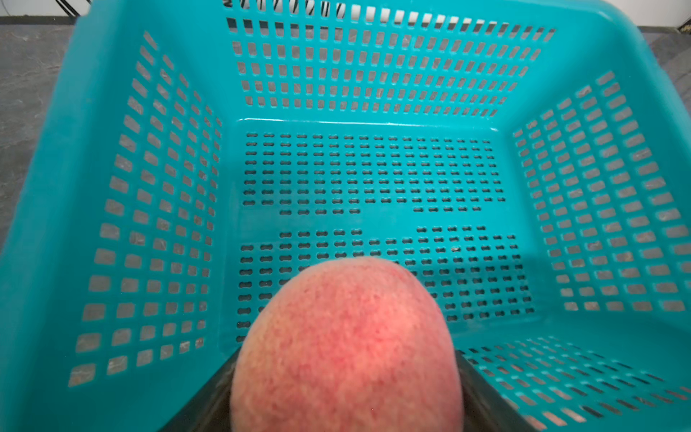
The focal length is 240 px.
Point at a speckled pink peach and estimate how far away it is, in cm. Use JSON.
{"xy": [346, 362], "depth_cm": 6.2}
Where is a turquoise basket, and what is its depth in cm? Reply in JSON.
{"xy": [469, 140], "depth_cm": 25.7}
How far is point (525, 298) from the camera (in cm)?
22.1
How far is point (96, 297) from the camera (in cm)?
10.5
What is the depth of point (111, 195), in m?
0.11
